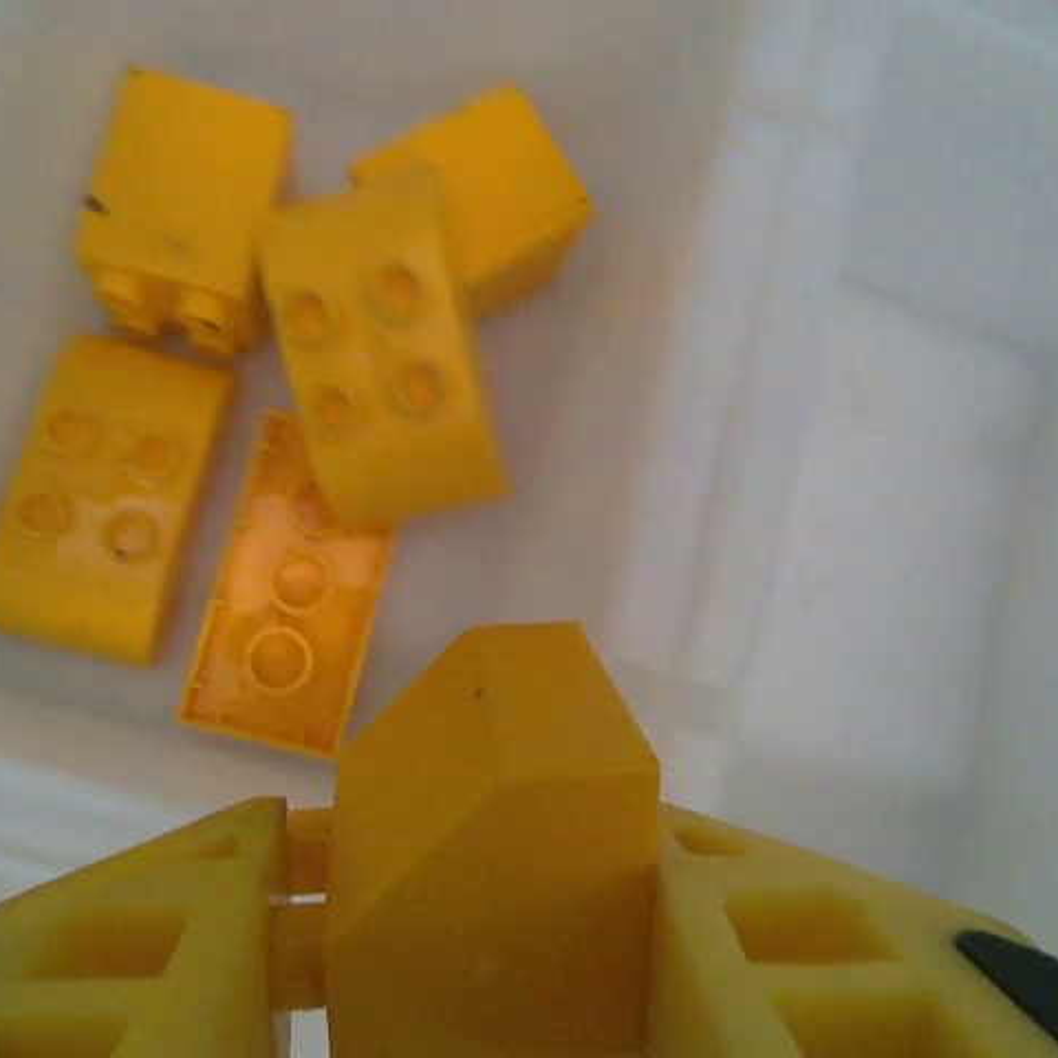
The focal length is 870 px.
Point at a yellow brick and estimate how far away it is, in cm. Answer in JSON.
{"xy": [490, 772], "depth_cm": 7.1}
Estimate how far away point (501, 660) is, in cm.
8.3
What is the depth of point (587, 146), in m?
0.174
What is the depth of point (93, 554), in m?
0.157
